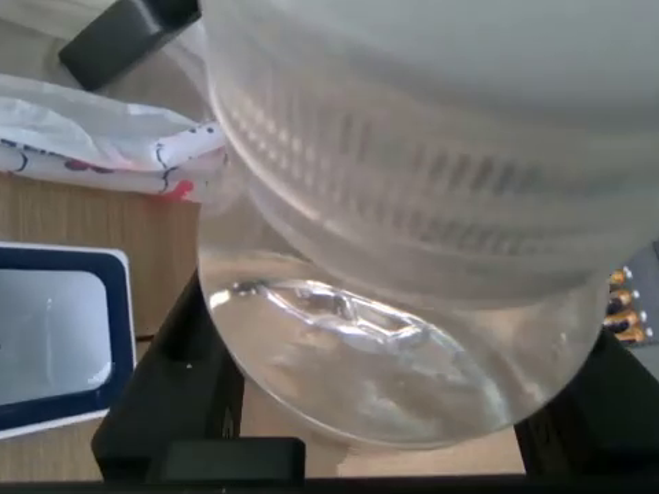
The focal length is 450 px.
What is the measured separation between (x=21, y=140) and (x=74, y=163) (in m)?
0.039

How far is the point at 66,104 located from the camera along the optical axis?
0.276m

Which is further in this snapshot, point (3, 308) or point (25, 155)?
point (25, 155)

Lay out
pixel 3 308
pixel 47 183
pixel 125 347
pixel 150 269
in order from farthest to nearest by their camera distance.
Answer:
pixel 150 269, pixel 47 183, pixel 125 347, pixel 3 308

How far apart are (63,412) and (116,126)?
185 mm

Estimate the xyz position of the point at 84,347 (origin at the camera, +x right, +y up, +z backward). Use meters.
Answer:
(-0.136, -0.056, -0.244)

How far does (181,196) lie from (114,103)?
0.304ft

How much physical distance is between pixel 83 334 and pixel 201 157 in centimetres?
16.1

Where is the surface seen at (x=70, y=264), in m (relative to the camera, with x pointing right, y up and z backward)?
(-0.147, -0.010, -0.249)

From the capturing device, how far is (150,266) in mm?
367

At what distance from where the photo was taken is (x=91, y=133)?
0.279 metres

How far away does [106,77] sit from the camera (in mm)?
343

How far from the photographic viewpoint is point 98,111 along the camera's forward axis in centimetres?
30.1

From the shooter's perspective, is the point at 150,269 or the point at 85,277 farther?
the point at 150,269

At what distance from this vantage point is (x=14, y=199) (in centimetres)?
29.2

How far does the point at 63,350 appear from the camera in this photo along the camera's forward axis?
23.5 centimetres

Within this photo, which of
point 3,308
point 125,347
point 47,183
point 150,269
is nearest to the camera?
point 3,308

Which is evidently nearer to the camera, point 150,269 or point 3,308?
point 3,308

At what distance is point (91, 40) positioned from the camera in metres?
0.325

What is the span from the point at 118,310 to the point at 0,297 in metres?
0.062

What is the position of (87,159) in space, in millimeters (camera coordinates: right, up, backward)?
(-153, 55, -277)

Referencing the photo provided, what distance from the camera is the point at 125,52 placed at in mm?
325

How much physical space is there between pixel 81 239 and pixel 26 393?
0.447 feet
